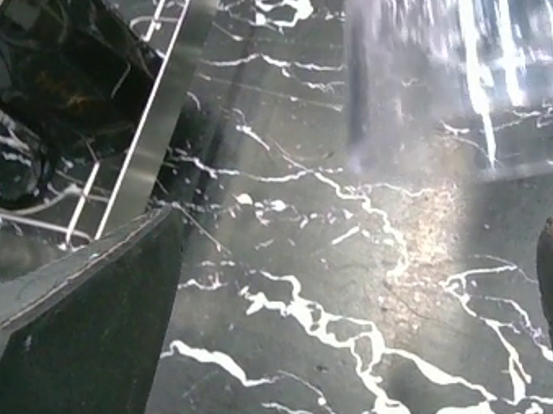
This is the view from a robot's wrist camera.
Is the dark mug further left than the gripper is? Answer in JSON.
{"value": true}
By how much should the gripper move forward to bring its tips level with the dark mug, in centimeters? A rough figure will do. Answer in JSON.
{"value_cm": 13}
